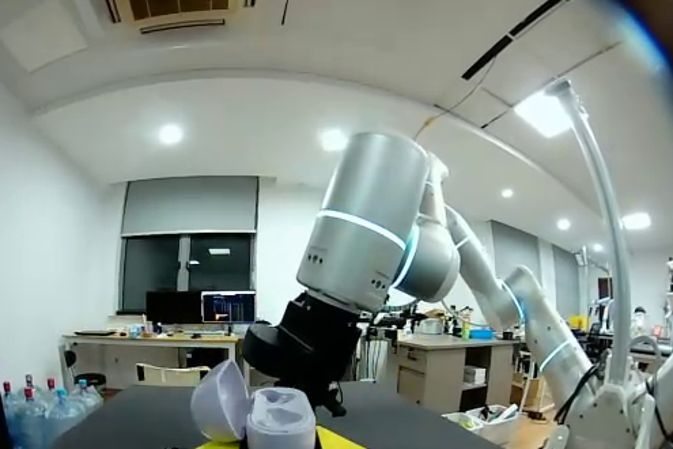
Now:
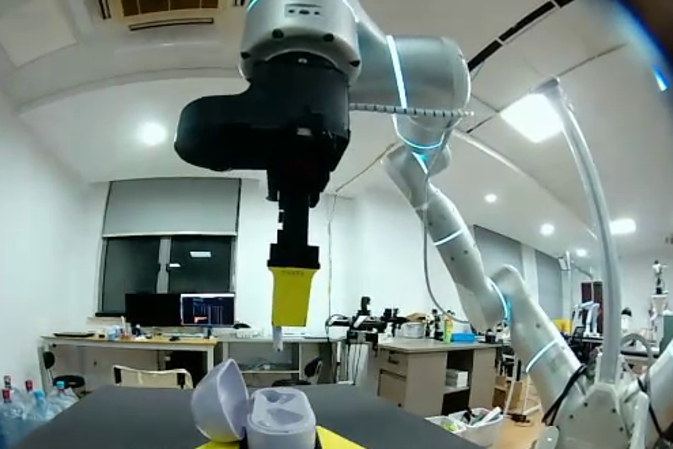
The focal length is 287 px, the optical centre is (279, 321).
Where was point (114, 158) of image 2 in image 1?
[131, 159]
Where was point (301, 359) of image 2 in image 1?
hidden
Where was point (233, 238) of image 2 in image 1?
[252, 236]
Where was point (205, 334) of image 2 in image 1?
[226, 331]
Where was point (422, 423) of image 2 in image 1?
[436, 421]
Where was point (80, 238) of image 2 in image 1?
[99, 238]
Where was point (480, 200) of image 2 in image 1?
[497, 196]
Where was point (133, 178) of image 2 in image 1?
[151, 178]
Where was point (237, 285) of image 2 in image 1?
[257, 282]
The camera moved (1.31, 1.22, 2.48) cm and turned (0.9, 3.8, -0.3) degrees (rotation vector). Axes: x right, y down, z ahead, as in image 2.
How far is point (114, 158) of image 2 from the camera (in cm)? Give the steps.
Same point in image 1: (131, 159)
Lens distortion: too large to triangulate
Estimated depth ≈ 214.0 cm
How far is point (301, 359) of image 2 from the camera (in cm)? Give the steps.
Same point in image 1: hidden, so can't triangulate
Estimated depth ≈ 259.0 cm
